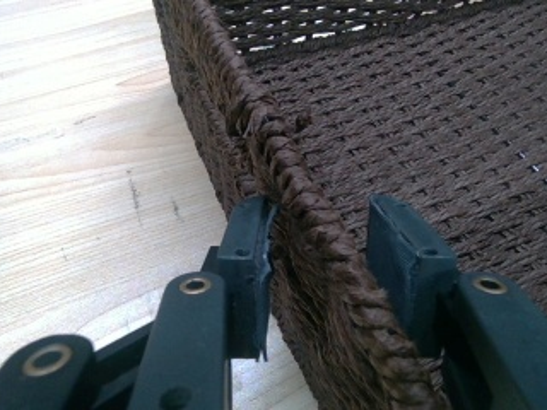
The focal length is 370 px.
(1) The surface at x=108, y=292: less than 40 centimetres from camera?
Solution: yes
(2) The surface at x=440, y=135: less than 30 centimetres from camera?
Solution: yes
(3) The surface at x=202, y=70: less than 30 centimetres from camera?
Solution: yes
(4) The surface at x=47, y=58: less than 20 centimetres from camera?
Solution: no
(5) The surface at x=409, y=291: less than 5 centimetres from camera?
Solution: no
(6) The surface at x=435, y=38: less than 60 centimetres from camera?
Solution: yes
